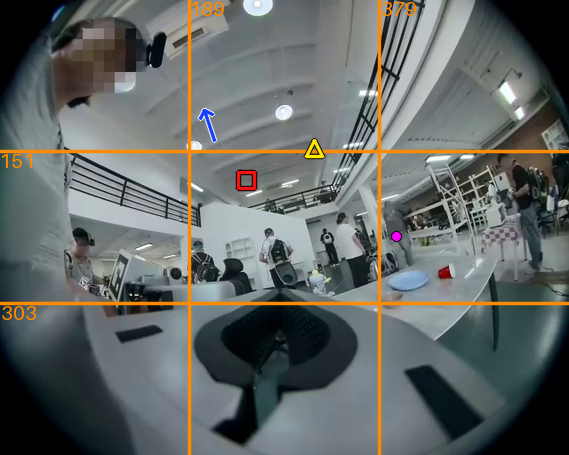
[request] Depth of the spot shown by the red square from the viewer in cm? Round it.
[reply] around 741 cm
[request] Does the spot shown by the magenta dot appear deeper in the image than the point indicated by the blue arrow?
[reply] no
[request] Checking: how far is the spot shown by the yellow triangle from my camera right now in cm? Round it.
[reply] around 617 cm
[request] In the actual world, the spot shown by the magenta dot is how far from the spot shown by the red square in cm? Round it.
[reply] around 732 cm
